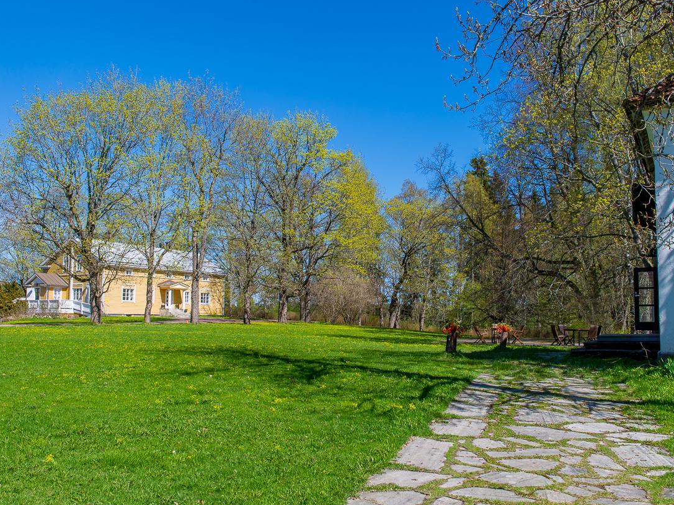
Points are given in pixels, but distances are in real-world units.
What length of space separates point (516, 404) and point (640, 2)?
532 centimetres

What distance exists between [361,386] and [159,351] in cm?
650

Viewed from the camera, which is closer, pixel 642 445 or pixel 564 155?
pixel 642 445

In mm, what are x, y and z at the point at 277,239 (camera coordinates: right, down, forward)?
(-3508, -771, 31730)

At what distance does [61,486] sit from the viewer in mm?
4347

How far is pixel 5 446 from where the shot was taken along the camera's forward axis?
17.8 feet

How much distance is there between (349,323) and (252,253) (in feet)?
53.0

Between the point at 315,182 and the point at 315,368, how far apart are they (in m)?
24.0

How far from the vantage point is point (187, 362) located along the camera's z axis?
11.1 m

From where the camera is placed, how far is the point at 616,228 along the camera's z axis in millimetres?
15987

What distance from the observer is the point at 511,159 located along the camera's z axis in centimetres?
1841

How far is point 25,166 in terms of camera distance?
25405mm

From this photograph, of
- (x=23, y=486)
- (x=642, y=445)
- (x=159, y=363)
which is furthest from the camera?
(x=159, y=363)

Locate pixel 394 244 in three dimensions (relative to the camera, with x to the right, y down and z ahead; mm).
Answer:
(4331, -604, 39857)

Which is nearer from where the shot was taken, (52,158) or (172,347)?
(172,347)

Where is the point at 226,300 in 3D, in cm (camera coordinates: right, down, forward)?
(-969, 418, 4703)

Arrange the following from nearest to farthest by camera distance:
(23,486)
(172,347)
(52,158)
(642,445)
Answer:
(23,486) < (642,445) < (172,347) < (52,158)

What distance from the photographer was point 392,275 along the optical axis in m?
40.0

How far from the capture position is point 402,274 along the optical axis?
1533 inches

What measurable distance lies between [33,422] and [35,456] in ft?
4.84

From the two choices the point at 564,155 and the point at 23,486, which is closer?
the point at 23,486

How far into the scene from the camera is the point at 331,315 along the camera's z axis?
42.7m

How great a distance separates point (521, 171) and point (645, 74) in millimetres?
6404
